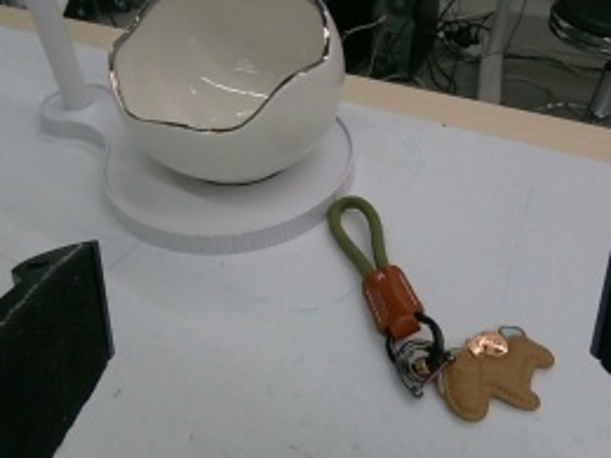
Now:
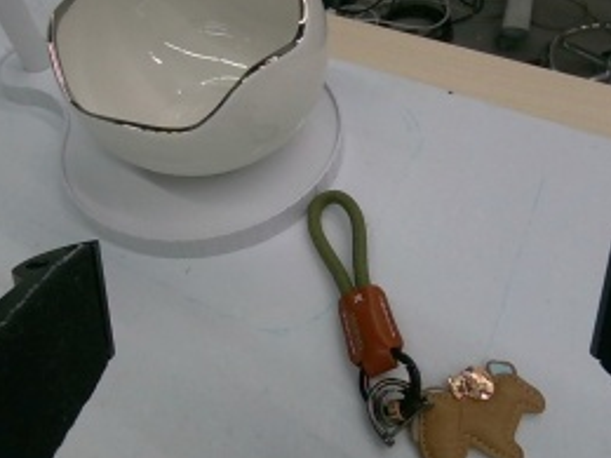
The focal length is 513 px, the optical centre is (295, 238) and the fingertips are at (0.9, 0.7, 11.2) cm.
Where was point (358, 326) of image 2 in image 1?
[382, 298]
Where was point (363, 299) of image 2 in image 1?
[385, 276]
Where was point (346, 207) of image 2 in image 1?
[363, 210]
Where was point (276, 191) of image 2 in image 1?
[298, 197]
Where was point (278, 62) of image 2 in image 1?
[306, 77]
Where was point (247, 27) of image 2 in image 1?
[272, 65]
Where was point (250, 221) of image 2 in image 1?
[278, 220]
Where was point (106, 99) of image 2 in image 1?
[150, 119]
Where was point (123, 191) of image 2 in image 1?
[161, 198]
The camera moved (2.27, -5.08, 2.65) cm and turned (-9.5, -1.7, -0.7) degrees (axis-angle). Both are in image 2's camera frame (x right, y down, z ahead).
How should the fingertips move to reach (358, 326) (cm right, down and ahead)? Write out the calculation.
Same point in image 1: (382, 298)
Lens distortion: small
Corrected for the turn = (382, 298) rotated by (9.5, 1.7, 0.7) degrees = (397, 214)
Parallax in y = 214 - 326 = -112 px
Pixels from centre = 214 - 238 = -24 px
Depth = (focal length * move down - pixels from centre * move ahead) / parallax = (513 * (-5.08) - (-24) * 2.65) / (-112) = (-2606.04 - (-63.6)) / (-112) = -2542.44 / (-112) = 22.7 cm
Right of the camera = (x - centre x) * depth / focal length = (358 - 295) * 22.7 / 513 = 2.8 cm
Down from the camera = (y - centre y) * depth / focal length = (326 - 238) * 22.7 / 513 = 3.9 cm
From the fingertips = (right, down, depth) - fingertips = (2.8, 3.9, 22.7) - (0.9, 0.7, 11.2) = (1.9, 3.2, 11.5) cm
Between the fingers? no
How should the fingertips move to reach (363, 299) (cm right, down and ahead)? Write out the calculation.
Same point in image 1: (385, 276)
Lens distortion: small
Corrected for the turn = (385, 276) rotated by (9.5, 1.7, 0.7) degrees = (401, 192)
Parallax in y = 192 - 299 = -107 px
Pixels from centre = 192 - 238 = -46 px
Depth = (focal length * move down - pixels from centre * move ahead) / parallax = (513 * (-5.08) - (-46) * 2.65) / (-107) = (-2606.04 - (-121.9)) / (-107) = -2484.14 / (-107) = 23.2 cm
Right of the camera = (x - centre x) * depth / focal length = (363 - 295) * 23.2 / 513 = 3.1 cm
Down from the camera = (y - centre y) * depth / focal length = (299 - 238) * 23.2 / 513 = 2.8 cm
From the fingertips = (right, down, depth) - fingertips = (3.1, 2.8, 23.2) - (0.9, 0.7, 11.2) = (2.2, 2.1, 12.0) cm
Between the fingers? no
